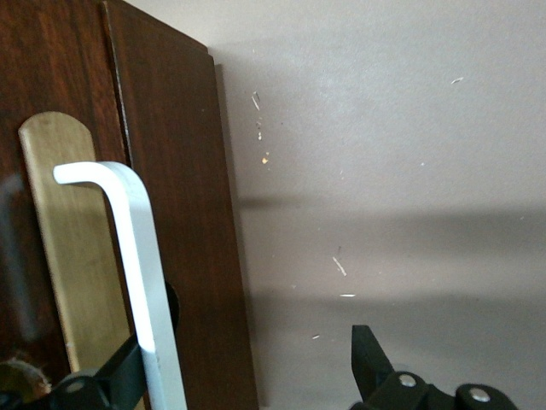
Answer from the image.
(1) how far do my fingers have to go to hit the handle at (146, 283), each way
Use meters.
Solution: left 0.039, up 0.037, back 0.034
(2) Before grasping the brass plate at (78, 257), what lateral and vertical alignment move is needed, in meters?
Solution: left 0.072, up 0.044
